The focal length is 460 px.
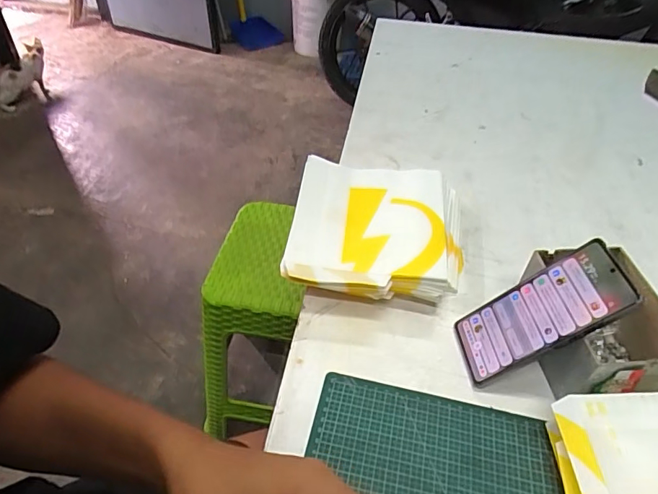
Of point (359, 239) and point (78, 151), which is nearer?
point (359, 239)

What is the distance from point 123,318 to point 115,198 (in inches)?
25.13

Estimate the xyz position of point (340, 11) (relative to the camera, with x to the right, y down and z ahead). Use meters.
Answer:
(0.050, -1.046, 2.057)

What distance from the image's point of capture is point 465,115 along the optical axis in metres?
0.809

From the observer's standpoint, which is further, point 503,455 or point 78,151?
point 78,151

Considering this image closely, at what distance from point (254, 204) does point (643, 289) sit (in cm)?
70.5

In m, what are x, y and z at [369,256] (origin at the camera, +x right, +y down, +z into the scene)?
(0.043, 0.010, 0.498)

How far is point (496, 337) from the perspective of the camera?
0.454m

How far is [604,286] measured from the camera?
1.298 feet

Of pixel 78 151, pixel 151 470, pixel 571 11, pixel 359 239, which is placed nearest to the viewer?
pixel 151 470

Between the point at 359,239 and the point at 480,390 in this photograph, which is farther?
the point at 359,239

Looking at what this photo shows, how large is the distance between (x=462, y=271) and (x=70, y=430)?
0.435m

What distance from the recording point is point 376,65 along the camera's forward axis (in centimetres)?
103.6

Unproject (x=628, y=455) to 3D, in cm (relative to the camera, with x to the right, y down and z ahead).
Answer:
(23.7, 16.5, 36.6)

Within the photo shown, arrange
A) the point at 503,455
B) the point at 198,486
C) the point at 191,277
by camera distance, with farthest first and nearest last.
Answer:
the point at 191,277
the point at 503,455
the point at 198,486

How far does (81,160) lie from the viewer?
2117 millimetres

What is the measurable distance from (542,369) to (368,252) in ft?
0.687

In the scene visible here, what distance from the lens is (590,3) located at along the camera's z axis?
76.10 inches

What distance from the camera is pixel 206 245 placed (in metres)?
1.568

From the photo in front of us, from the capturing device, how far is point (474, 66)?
104.0 centimetres

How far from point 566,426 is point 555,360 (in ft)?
0.291

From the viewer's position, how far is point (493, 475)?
15.29 inches

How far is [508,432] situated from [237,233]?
631 mm
